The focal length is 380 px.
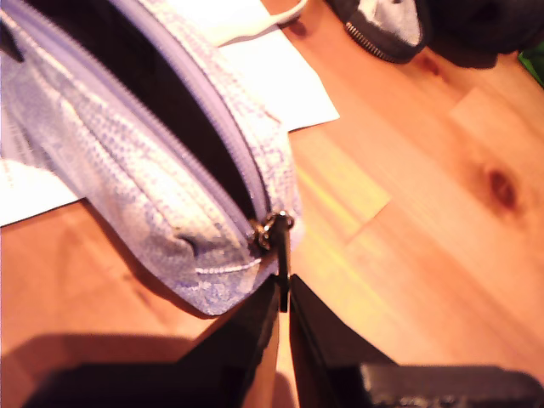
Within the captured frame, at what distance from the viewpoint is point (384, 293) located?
0.197 metres

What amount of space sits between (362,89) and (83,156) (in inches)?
7.83

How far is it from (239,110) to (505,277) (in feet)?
0.637

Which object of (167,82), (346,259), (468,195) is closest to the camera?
(167,82)

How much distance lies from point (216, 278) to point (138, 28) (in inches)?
3.08

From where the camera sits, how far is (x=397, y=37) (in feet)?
0.899

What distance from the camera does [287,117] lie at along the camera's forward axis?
235 mm

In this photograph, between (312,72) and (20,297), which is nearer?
(20,297)

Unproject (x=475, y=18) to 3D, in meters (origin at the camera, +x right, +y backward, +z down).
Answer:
(0.137, -0.266, -0.130)

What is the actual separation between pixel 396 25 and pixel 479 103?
8.5 cm

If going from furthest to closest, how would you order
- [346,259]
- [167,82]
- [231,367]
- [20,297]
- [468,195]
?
1. [468,195]
2. [346,259]
3. [20,297]
4. [167,82]
5. [231,367]

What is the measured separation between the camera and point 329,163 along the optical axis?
0.227 meters

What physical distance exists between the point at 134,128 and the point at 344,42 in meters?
0.224

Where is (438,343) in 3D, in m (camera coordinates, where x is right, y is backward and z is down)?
(0.080, -0.192, 0.068)

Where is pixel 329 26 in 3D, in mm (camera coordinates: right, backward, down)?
(38, -285, -132)

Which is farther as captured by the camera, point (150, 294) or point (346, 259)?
point (346, 259)

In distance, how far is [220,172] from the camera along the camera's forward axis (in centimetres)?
10.8

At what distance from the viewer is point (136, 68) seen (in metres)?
0.106

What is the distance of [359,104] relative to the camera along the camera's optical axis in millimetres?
256

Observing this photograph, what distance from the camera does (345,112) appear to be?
0.819 ft

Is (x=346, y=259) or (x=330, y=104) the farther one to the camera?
(x=330, y=104)

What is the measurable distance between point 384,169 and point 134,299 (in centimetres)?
15.8

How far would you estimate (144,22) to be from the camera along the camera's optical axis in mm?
105
